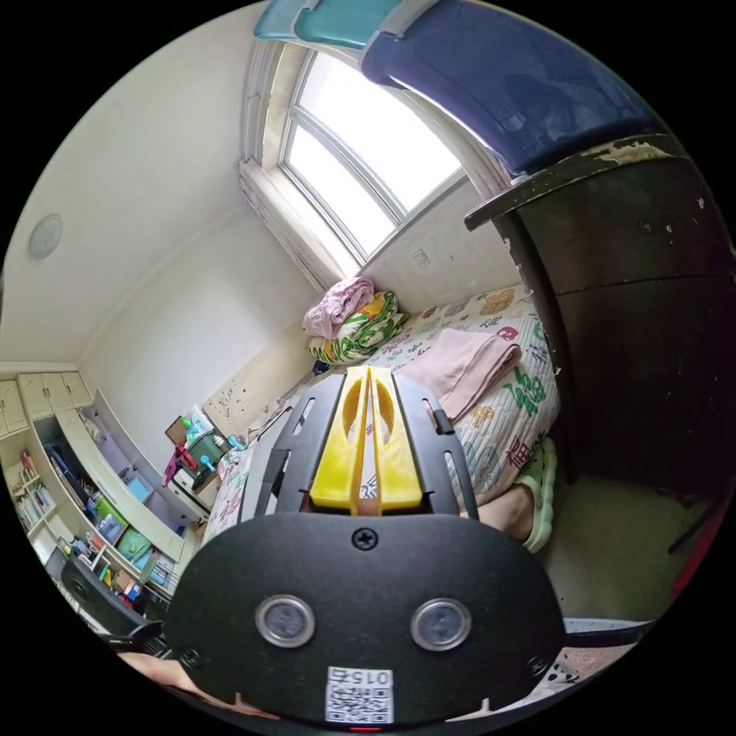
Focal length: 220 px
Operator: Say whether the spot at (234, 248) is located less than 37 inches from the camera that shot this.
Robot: Nope
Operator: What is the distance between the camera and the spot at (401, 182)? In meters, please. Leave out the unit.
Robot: 1.115
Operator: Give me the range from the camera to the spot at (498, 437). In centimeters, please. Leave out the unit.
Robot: 44.2
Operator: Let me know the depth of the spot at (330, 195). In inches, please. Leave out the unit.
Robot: 61.3
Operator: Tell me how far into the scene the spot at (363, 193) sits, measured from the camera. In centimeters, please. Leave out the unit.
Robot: 133.3
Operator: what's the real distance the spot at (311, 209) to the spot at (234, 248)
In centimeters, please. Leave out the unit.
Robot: 121.0
